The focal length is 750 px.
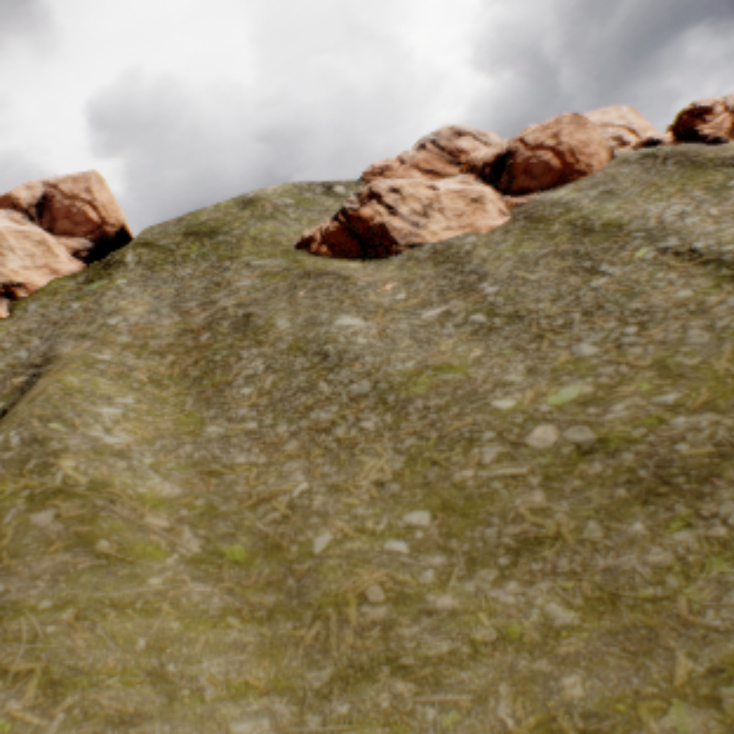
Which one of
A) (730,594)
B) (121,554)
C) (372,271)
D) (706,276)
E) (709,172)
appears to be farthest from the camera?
(372,271)

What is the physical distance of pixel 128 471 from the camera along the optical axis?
32323mm

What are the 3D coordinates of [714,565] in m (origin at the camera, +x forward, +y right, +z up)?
(20.60, 8.95, -5.01)

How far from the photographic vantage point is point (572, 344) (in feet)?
112

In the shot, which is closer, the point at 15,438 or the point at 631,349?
the point at 631,349

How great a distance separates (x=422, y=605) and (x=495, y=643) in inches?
108

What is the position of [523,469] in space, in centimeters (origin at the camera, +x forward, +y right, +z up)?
(2749, 549, -346)

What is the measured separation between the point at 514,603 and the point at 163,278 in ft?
163

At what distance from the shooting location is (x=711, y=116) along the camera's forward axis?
185 ft

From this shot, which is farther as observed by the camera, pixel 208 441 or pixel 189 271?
pixel 189 271

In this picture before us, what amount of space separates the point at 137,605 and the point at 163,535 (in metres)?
4.05

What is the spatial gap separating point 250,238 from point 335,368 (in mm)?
32660

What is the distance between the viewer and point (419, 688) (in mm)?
20330

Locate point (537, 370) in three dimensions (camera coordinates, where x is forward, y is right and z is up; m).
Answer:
(33.05, 7.31, 0.03)

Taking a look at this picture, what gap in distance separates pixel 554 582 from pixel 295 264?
1582 inches

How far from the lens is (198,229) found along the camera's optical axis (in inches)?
2907

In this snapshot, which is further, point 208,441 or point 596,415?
point 208,441

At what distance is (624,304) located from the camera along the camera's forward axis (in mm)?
35117

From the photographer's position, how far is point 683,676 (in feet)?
59.9

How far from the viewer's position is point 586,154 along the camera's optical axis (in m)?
55.9

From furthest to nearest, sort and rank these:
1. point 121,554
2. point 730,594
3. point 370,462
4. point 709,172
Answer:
1. point 709,172
2. point 370,462
3. point 121,554
4. point 730,594

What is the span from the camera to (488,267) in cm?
4618

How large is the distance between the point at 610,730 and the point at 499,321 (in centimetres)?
2397
